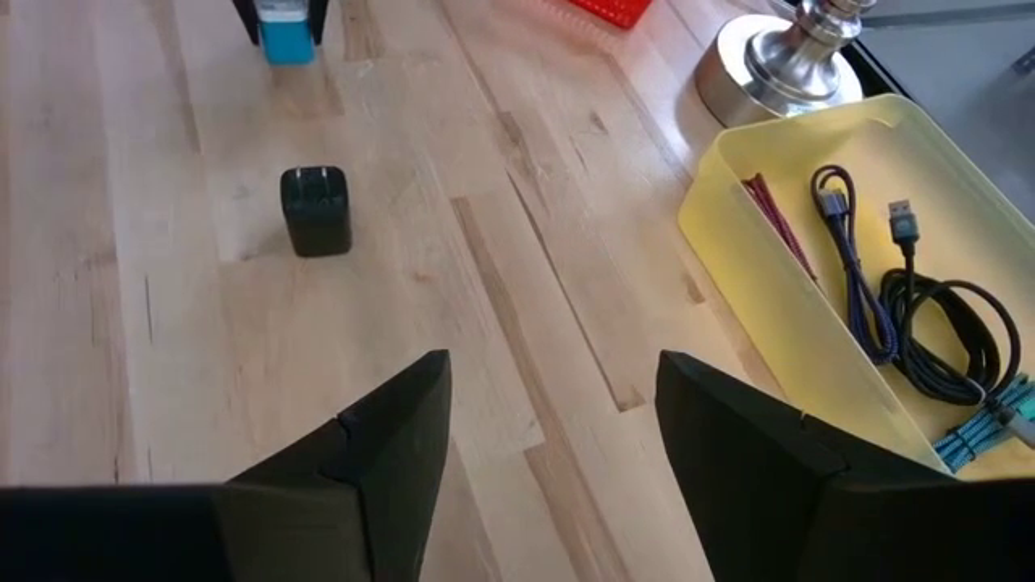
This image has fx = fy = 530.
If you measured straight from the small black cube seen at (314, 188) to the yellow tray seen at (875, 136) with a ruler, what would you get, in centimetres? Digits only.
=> 39.5
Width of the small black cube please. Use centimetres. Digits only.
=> 3.0
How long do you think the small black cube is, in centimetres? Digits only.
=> 4.7
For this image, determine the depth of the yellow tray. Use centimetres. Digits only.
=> 38.7
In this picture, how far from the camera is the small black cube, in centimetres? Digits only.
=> 26.0
